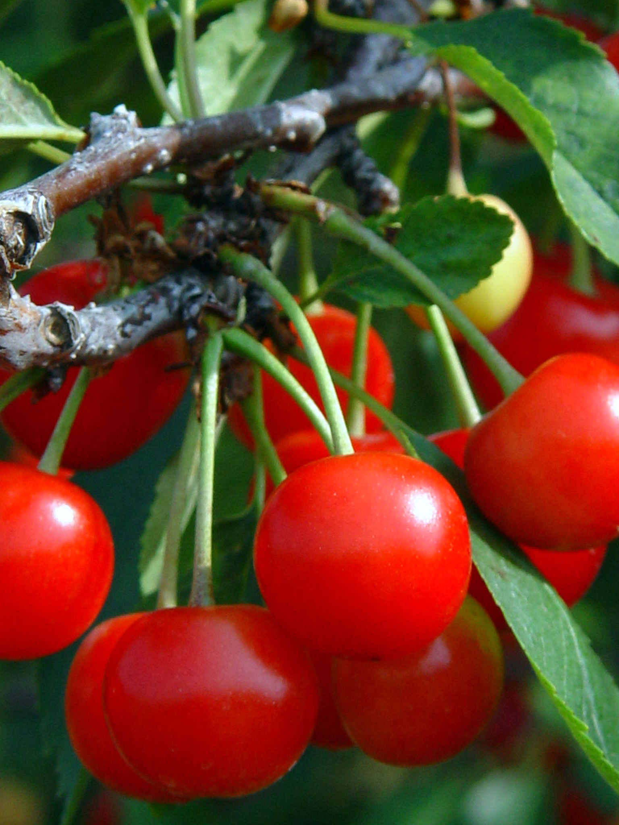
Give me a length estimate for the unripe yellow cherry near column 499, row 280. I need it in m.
0.016 m
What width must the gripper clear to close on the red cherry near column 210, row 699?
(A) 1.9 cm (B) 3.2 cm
(A) 1.9 cm
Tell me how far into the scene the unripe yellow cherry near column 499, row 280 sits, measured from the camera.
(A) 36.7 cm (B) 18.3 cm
(B) 18.3 cm
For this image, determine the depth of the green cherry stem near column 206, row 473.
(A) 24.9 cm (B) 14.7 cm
(B) 14.7 cm
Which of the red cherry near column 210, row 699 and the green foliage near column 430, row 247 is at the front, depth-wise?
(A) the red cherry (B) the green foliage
(A) the red cherry
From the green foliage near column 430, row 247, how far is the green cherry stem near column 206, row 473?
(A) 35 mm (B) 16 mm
(A) 35 mm
